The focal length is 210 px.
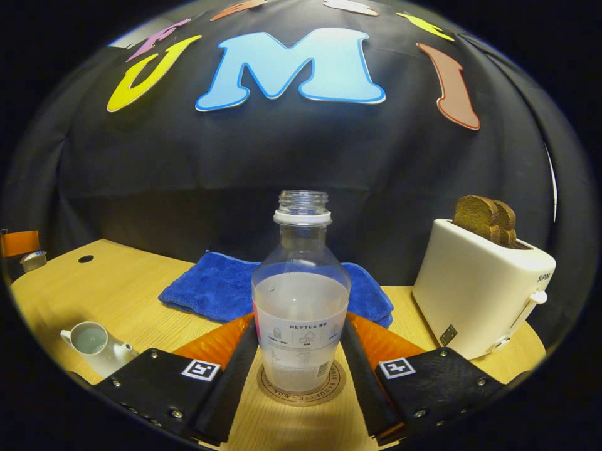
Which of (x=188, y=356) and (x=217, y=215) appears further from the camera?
(x=217, y=215)

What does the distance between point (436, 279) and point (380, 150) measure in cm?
24.2

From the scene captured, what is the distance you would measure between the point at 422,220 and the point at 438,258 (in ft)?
0.339

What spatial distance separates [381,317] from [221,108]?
0.453 meters

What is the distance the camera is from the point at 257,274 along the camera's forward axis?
0.347 ft

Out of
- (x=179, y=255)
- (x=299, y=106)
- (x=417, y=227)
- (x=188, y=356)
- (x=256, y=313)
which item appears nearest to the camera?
(x=188, y=356)

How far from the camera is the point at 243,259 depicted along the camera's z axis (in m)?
0.373

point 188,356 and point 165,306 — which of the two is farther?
point 165,306

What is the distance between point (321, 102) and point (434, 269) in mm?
349

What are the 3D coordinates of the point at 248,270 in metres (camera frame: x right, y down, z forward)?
(-0.093, 0.089, 0.334)

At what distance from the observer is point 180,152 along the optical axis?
31.0 cm

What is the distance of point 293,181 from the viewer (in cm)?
31.5

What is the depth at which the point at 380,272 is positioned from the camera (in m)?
0.352

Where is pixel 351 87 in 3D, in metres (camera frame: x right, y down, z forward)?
(0.089, -0.274, 0.259)

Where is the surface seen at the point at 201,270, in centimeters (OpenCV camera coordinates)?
(-17.4, 8.8, 31.1)

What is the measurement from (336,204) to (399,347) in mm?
267

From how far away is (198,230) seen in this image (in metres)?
0.361

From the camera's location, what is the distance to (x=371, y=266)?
35.1 cm

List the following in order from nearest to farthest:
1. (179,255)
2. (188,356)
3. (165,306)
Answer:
(188,356)
(165,306)
(179,255)

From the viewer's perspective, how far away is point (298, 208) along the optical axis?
0.097 metres

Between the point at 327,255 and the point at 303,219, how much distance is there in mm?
27

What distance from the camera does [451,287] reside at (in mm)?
184

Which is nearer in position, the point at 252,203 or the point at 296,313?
the point at 296,313
